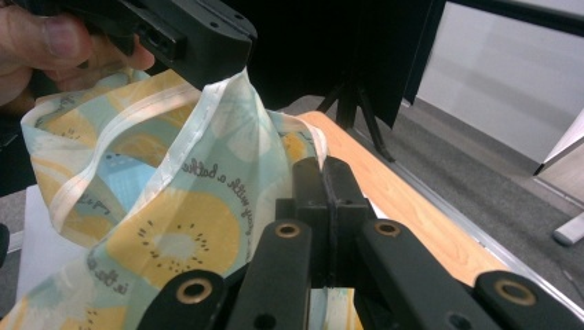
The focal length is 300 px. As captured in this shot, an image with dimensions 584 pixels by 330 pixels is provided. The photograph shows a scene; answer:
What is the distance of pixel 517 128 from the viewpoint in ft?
4.62

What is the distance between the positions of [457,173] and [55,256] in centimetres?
151.9

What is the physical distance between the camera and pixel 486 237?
116.5cm

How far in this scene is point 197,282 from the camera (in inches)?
2.21

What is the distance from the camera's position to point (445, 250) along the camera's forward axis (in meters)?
0.45

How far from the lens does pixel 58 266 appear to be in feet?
1.34

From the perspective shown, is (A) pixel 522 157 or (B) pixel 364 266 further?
(A) pixel 522 157

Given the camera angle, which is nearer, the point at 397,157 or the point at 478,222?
the point at 478,222

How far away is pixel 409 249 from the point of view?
0.06 metres

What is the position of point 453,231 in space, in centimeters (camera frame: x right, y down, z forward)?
(25.9, 10.7, 47.5)

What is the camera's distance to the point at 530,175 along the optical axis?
1.42 metres

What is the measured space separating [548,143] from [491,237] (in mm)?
547

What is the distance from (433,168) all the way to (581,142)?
775mm

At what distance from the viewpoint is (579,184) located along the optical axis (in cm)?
136.0

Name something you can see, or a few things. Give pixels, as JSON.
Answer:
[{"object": "cloth", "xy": [165, 200]}]

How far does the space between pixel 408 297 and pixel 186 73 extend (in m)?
0.09

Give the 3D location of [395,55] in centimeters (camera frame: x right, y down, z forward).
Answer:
(46.3, -48.3, 132.0)

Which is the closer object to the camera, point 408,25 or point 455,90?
point 408,25
